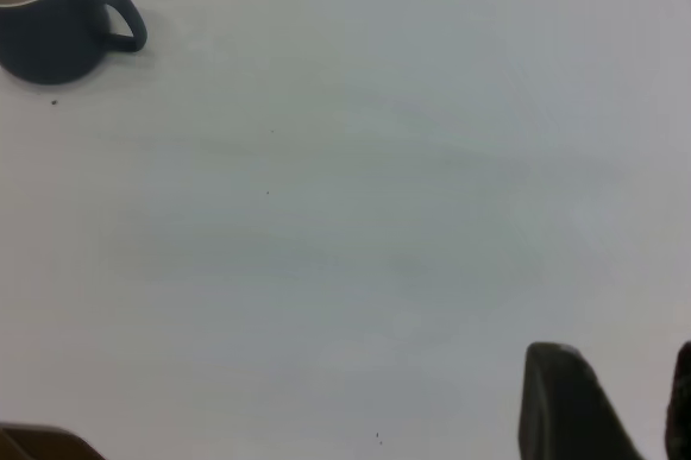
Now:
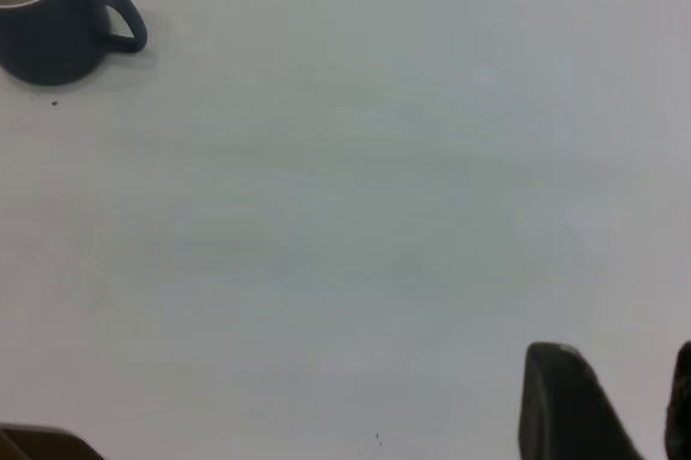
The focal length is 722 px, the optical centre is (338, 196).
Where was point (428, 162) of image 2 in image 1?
[428, 161]
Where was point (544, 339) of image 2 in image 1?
[544, 339]
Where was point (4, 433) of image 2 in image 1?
[4, 432]
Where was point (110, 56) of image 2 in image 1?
[109, 55]
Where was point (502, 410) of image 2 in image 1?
[502, 409]
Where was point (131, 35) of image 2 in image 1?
[130, 33]
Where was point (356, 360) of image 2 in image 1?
[355, 360]
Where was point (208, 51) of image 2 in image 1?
[208, 50]
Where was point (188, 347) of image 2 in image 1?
[188, 347]
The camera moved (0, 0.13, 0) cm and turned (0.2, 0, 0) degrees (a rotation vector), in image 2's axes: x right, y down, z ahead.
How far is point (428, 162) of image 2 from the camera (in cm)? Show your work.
Same point in image 1: (428, 161)
Lens distortion: small
Without the rotation = (428, 161) rotated by (-0.2, 0, 0) degrees = (428, 164)
Parallax in y = 164 - 162 = 2 px, too small to triangulate
Depth ≈ 54.4 cm
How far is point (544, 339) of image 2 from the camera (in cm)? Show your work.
Same point in image 1: (544, 339)
Lens distortion: small
Without the rotation = (544, 339) rotated by (-0.2, 0, 0) degrees = (544, 342)
Parallax in y = 342 - 339 = 3 px, too small to triangulate
Depth ≈ 47.6 cm
